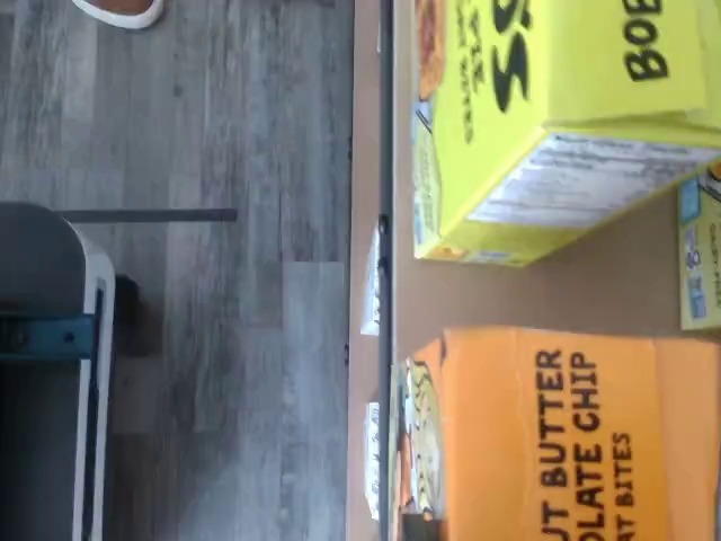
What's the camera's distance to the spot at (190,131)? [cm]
105.0
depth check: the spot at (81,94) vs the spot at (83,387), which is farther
spot at (81,94)
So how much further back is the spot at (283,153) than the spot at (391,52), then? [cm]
72.6
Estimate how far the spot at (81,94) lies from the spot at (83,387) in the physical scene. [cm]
57.4
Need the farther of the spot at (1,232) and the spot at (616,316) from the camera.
spot at (1,232)
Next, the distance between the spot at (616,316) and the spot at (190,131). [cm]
88.1
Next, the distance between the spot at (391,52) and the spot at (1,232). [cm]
51.7
